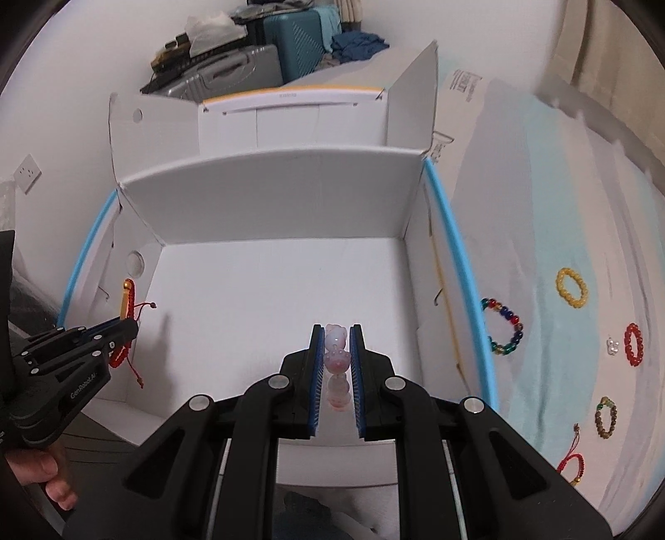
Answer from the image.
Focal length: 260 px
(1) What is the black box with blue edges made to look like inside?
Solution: The box is white, not black.
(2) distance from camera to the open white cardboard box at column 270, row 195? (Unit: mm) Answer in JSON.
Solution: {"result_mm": 244}
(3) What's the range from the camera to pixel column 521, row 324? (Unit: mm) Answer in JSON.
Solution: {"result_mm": 232}
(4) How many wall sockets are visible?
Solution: There is one wall socket.
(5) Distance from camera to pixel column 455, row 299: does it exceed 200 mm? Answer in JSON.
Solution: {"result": false}
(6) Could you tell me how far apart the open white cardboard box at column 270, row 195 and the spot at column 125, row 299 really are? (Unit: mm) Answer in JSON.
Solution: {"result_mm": 172}
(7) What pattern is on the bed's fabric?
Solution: Wide pastel stripes
